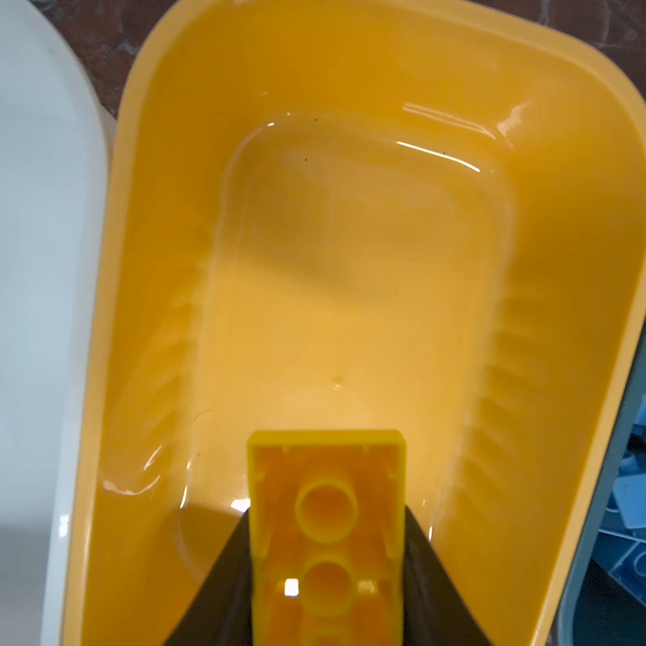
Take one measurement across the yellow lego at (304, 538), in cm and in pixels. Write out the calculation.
Actual span ≈ 3.0 cm
Opposite edges: (250, 538), (403, 538)
Span in pixels = 403 - 250 = 153 px
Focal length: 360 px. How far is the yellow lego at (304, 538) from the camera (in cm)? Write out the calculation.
Distance = focal length * actual span / span in pixels = 360 * 3.0 / 153 = 7.1 cm
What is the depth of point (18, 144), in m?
0.151
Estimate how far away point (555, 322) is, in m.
0.141
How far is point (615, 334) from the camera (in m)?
0.118
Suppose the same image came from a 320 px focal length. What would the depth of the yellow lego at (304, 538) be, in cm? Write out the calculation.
Distance = focal length * actual span / span in pixels = 320 * 3.0 / 153 = 6.3 cm
